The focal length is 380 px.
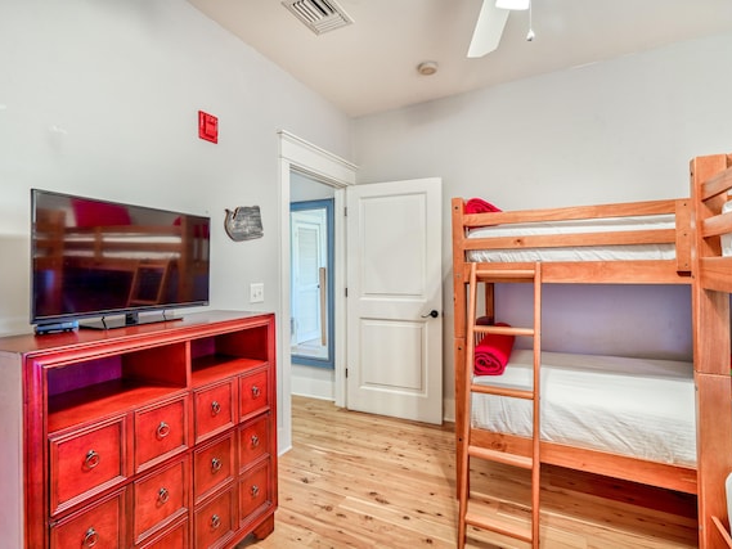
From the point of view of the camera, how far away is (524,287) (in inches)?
117

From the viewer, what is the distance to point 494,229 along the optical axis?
7.08 feet

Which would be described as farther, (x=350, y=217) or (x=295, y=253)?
(x=295, y=253)

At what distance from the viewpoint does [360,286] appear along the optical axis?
3.43 meters

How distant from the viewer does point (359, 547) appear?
5.74ft

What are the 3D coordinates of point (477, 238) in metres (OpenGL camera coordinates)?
(0.63, 0.20, -2.15)

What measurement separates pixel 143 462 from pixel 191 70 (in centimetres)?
191

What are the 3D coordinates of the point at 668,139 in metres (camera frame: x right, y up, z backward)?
(2.04, 0.91, -2.56)

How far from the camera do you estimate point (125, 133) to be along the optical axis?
174 centimetres

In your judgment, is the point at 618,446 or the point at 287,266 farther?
the point at 287,266

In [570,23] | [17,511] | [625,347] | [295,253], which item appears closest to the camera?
[17,511]

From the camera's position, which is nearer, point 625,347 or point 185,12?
point 185,12

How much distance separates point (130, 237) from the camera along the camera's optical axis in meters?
1.50

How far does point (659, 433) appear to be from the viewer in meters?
1.67

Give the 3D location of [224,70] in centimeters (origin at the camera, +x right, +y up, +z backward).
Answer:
(-84, 122, -226)

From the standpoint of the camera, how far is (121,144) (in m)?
1.72

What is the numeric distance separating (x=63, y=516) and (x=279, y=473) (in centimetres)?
150

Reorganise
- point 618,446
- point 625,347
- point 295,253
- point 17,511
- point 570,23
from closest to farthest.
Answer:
point 17,511 → point 618,446 → point 570,23 → point 625,347 → point 295,253

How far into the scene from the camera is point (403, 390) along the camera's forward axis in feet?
10.7

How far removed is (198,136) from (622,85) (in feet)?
9.33

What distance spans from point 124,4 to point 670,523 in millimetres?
3629

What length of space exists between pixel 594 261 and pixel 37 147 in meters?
2.47

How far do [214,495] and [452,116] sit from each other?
3112 mm
